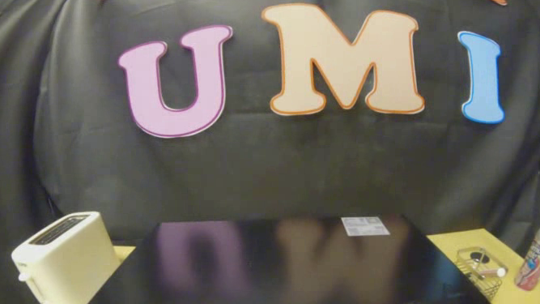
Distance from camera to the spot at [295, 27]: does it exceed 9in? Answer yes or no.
yes

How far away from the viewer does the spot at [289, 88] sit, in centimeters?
approximately 54.3cm

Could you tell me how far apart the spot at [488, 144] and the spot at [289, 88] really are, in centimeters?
approximately 53.3cm

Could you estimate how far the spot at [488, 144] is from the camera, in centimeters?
approximately 52.9cm

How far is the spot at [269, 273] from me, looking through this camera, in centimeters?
approximately 18.8cm

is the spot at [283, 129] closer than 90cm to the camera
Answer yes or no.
yes

